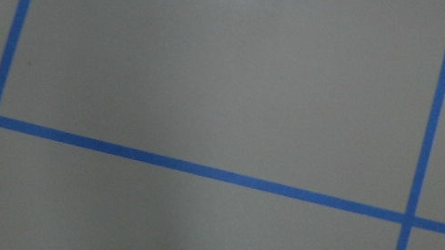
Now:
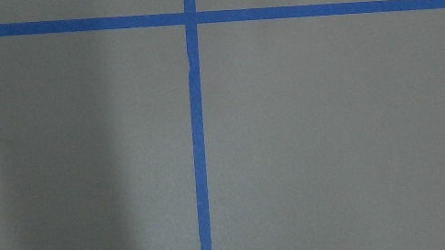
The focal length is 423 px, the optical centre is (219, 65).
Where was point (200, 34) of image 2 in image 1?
[412, 236]
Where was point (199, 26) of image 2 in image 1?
[413, 228]
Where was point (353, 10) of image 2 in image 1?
out of view
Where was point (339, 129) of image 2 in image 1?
out of view
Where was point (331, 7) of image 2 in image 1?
out of view
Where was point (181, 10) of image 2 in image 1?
[403, 211]
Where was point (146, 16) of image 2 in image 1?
[373, 207]
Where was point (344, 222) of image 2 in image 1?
out of view
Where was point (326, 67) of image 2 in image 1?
out of view
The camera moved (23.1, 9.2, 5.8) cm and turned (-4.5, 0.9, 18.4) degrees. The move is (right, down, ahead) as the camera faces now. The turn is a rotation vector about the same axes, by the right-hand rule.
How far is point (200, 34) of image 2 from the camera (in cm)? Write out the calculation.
Match in image 1: (412, 236)
Lens distortion: small
With the camera's turn undone = (412, 236) rotated by (4.5, -0.9, -18.4) degrees = (437, 132)
Parallax in x = 437 - 200 = 237 px
Pixels from centre = 437 - 219 = 218 px
Depth = (focal length * move right - pixels from centre * move ahead) / parallax = (423 * 23.1 - 218 * 5.8) / 237 = (9771.3 - 1264.4) / 237 = 8506.9 / 237 = 35.9 cm
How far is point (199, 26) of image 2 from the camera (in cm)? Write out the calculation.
Match in image 1: (413, 228)
Lens distortion: small
With the camera's turn undone = (413, 228) rotated by (4.5, -0.9, -18.4) degrees = (436, 125)
Parallax in x = 436 - 199 = 237 px
Pixels from centre = 436 - 219 = 217 px
Depth = (focal length * move right - pixels from centre * move ahead) / parallax = (423 * 23.1 - 217 * 5.8) / 237 = (9771.3 - 1258.6) / 237 = 8512.7 / 237 = 35.9 cm
